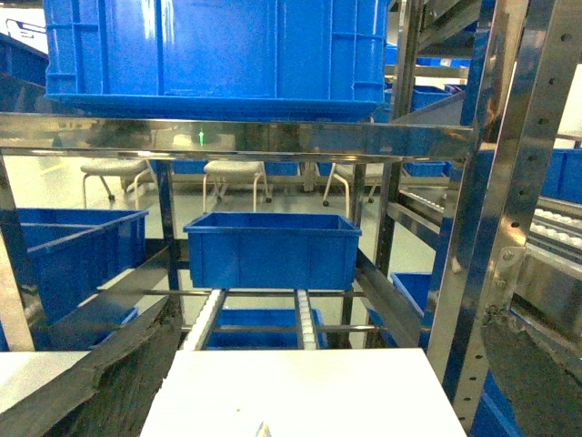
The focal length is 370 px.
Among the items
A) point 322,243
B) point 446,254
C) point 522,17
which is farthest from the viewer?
point 322,243

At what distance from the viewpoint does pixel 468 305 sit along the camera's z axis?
59.4 cm

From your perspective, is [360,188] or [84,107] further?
[360,188]

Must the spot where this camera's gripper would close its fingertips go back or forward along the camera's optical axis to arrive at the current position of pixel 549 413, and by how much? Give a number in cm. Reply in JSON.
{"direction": "back", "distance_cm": 2.6}

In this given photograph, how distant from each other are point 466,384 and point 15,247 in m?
0.763

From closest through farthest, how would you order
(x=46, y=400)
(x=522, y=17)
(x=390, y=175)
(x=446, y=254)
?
(x=46, y=400)
(x=522, y=17)
(x=446, y=254)
(x=390, y=175)

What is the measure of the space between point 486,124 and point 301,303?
593 mm

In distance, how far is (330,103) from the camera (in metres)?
0.432

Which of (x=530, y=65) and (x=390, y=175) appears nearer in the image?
(x=530, y=65)

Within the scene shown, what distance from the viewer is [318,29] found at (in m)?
0.424

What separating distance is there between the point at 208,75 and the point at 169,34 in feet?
0.206

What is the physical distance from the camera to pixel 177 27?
420 millimetres

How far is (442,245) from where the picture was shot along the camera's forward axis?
0.540m

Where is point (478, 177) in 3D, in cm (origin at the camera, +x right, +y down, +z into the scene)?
(24.3, -6.3, 48.9)

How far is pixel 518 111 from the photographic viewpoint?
478mm

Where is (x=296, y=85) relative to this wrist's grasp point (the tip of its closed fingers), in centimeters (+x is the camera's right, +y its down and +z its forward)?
(-1.0, -18.9, 33.3)

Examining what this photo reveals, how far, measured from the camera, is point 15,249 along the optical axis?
1.684 ft

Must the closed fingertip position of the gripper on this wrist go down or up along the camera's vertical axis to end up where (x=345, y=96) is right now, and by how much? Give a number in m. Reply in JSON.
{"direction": "up", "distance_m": 0.177}

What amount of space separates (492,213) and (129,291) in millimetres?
850

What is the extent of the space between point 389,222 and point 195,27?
92.0 centimetres

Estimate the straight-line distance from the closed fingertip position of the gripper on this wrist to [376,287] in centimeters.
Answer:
94.1

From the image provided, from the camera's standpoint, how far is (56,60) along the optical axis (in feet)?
1.388

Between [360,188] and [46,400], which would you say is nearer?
[46,400]

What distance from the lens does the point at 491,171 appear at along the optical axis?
0.484 meters

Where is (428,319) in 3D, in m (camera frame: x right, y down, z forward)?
(0.209, 0.151, 0.581)

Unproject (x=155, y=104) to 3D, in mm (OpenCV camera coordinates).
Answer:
(-171, -145, 438)

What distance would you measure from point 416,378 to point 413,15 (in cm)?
92.7
